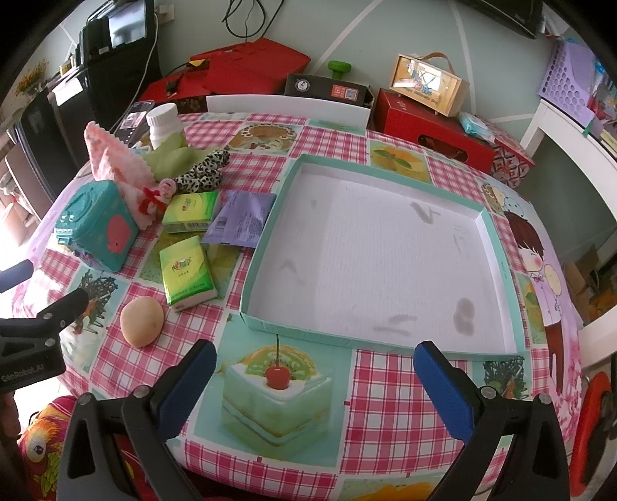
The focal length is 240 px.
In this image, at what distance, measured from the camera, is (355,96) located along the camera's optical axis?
16.48 inches

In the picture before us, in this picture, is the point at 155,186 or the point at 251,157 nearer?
the point at 155,186

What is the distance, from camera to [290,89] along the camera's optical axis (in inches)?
16.14

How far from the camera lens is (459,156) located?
1.568 feet

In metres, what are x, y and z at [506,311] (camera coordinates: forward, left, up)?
(0.219, -0.241, -0.050)

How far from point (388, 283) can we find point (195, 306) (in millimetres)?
190

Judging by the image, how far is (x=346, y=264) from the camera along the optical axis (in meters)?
0.237

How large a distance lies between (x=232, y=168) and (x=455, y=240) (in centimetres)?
33.2

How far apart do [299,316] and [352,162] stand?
0.699ft

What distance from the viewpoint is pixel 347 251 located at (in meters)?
0.245

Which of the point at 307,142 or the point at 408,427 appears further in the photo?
the point at 307,142

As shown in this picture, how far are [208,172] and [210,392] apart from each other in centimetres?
24.4

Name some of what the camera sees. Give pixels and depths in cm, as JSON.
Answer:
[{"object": "shallow tray", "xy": [497, 246], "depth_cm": 25.2}, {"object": "purple packet", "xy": [241, 221], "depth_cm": 23.3}]

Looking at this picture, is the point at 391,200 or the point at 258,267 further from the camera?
the point at 391,200

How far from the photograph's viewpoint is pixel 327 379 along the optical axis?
17.8cm

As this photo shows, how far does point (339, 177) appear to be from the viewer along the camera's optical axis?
308 millimetres

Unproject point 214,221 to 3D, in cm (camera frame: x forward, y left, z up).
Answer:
(22.6, 10.0, 5.2)

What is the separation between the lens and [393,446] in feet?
0.481
